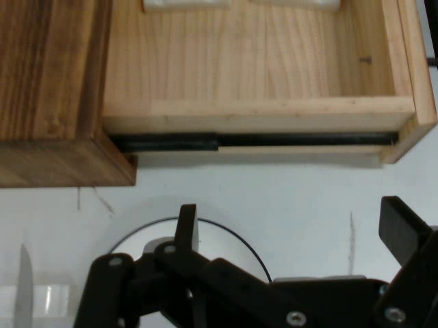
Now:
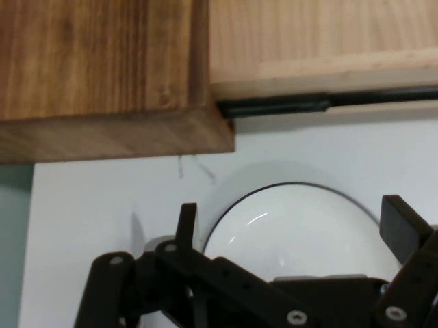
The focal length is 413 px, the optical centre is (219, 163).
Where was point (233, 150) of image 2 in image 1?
[134, 184]
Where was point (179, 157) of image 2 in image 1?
[78, 189]
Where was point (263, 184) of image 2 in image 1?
[160, 219]
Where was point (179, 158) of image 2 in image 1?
[78, 190]
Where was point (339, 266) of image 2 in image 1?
hidden
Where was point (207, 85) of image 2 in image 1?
[97, 118]
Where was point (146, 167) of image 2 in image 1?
[43, 197]
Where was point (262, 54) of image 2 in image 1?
[166, 94]
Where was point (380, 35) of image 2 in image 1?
[271, 86]
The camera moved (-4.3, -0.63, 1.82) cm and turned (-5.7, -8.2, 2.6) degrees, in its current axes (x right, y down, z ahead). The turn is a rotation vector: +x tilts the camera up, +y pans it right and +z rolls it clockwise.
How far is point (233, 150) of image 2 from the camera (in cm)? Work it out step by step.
Match in image 1: (134, 184)
Lens distortion: small
With the camera's turn undone = (134, 184) rotated by (5.7, 8.2, -2.6) degrees = (194, 145)
Disparity in x = 194 − 233 = -39 px
Pixels from centre = 194 − 219 = -25 px
Depth = (focal length × move right − pixels from centre × move ahead) ÷ disparity = (413 × (-4.3) − (-25) × 1.82) ÷ (-39) = (-1775.9 − (-45.5)) ÷ (-39) = -1730.4 ÷ (-39) = 44.4 cm
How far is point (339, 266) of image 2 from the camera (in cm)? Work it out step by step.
Match in image 1: hidden, so can't triangulate
Estimated depth ≈ 39.5 cm
